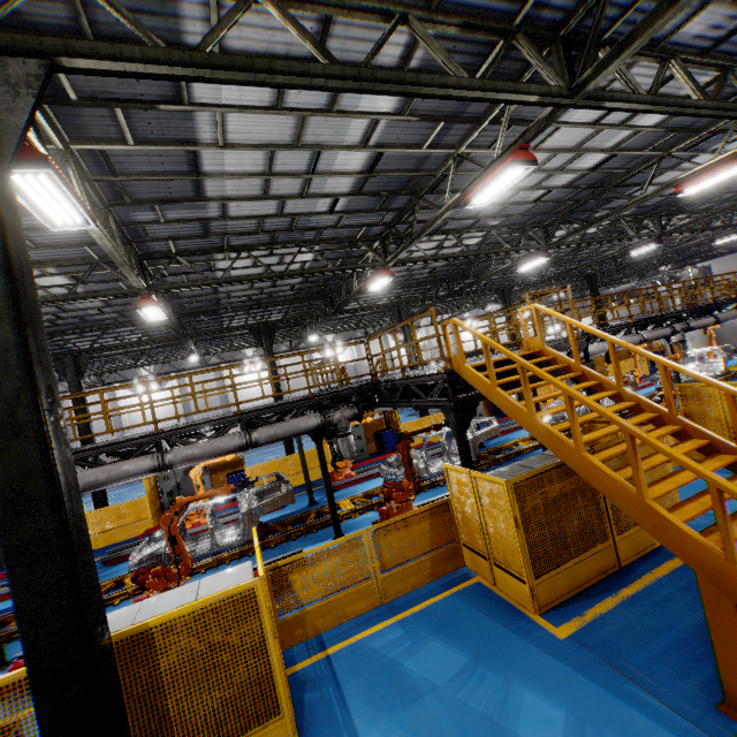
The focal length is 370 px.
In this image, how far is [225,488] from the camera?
8.78m

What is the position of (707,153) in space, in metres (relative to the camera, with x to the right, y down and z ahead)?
(11.11, -7.03, 12.07)

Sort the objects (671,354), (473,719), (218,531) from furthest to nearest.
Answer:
1. (671,354)
2. (218,531)
3. (473,719)

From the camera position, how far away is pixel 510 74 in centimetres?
662

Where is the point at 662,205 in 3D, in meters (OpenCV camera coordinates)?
(13.60, -7.53, 17.03)

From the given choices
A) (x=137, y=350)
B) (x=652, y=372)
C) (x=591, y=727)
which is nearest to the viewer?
(x=591, y=727)

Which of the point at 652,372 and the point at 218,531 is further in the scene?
the point at 652,372

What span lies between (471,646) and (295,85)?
8178 mm

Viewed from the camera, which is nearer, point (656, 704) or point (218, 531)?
point (656, 704)

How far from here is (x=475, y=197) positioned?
789 cm

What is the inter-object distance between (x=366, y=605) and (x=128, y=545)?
10694 millimetres

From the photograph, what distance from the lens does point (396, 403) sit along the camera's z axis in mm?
10227

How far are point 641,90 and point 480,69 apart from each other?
291 cm

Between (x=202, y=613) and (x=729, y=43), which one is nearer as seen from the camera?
(x=202, y=613)

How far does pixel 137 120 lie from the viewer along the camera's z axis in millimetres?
5824

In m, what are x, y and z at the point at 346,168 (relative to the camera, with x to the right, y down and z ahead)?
(-0.52, -4.58, 8.45)

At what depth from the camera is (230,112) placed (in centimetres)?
598

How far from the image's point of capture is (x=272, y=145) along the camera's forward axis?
278 inches

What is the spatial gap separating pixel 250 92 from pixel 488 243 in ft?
44.3

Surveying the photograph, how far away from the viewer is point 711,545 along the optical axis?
13.0ft

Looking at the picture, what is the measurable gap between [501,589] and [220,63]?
29.3 feet

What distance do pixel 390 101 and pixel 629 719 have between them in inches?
374

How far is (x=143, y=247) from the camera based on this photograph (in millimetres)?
10055
